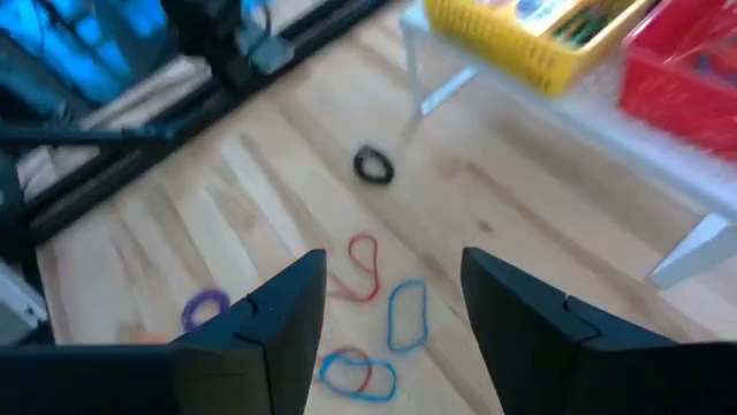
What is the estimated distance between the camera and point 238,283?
1.348 ft

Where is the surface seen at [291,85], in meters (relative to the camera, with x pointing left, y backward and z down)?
(0.109, -0.544, -0.174)

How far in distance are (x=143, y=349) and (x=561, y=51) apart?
0.262m

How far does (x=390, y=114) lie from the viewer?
0.479 metres

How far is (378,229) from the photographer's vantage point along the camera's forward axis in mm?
406

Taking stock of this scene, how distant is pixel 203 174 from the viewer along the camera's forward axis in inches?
19.62

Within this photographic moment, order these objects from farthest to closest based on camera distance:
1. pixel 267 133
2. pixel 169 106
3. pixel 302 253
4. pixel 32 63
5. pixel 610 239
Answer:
pixel 32 63, pixel 169 106, pixel 267 133, pixel 302 253, pixel 610 239

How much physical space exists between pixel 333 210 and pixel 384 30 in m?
0.303

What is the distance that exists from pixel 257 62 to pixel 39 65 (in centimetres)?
121.5

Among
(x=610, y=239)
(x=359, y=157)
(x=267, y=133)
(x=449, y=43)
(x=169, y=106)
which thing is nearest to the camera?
(x=449, y=43)

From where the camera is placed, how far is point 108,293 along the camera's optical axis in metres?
0.439

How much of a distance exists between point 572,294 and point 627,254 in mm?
65

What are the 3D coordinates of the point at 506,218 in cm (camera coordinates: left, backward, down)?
(-14.2, -38.2, 1.3)

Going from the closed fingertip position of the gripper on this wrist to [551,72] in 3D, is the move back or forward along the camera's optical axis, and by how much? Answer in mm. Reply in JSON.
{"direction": "forward", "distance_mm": 141}

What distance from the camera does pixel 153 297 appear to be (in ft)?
1.390

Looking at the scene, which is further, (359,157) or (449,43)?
(359,157)

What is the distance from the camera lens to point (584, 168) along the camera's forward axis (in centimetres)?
38.9

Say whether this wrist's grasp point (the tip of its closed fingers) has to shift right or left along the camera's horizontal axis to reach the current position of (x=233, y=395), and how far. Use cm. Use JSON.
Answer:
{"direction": "left", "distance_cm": 2.7}

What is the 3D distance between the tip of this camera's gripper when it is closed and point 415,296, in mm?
267

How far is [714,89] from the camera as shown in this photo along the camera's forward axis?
19.4 centimetres

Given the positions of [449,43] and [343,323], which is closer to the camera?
[449,43]

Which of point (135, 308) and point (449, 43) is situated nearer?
point (449, 43)

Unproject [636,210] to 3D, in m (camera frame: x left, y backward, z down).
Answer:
(-0.260, -0.359, 0.004)

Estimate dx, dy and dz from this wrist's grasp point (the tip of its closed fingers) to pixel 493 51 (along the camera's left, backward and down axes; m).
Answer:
(-0.084, -0.170, -0.134)

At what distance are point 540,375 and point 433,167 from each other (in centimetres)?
37.0

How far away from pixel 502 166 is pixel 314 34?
1.148 ft

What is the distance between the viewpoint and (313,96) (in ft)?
1.721
